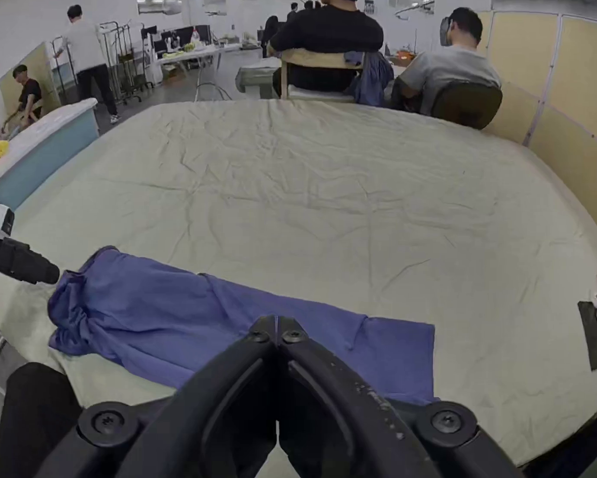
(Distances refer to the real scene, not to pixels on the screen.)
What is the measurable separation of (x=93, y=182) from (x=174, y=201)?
0.326 meters

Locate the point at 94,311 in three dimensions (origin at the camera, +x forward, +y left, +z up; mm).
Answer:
(252, 278, -110)

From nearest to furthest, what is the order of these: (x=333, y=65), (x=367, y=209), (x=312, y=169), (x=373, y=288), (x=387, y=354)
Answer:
(x=387, y=354)
(x=373, y=288)
(x=367, y=209)
(x=312, y=169)
(x=333, y=65)

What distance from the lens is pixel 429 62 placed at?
84.1 centimetres

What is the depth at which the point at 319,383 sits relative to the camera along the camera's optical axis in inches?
2.64

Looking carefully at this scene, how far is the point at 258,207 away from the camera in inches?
17.81

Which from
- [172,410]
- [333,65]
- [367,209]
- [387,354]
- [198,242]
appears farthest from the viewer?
[333,65]

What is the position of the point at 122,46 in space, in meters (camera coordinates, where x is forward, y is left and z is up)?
(2.992, 3.528, 3.824)

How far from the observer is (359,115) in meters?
0.825

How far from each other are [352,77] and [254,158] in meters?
0.961

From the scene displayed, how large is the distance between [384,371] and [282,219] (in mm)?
293

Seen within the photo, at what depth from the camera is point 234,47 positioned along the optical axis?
1360 millimetres

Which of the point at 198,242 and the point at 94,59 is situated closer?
the point at 198,242

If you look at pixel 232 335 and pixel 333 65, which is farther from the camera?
pixel 333 65

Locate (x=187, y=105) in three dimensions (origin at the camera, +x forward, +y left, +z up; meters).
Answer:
(0.932, 0.505, 0.604)

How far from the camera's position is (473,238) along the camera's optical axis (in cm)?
40.6

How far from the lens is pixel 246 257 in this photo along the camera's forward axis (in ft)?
1.228

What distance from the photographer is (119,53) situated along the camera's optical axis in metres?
3.021

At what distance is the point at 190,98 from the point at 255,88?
162.5 centimetres

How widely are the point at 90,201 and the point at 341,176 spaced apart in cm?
61.7

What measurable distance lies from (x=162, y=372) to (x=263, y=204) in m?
0.333

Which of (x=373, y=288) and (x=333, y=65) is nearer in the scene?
(x=373, y=288)

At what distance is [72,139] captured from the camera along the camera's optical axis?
0.591m
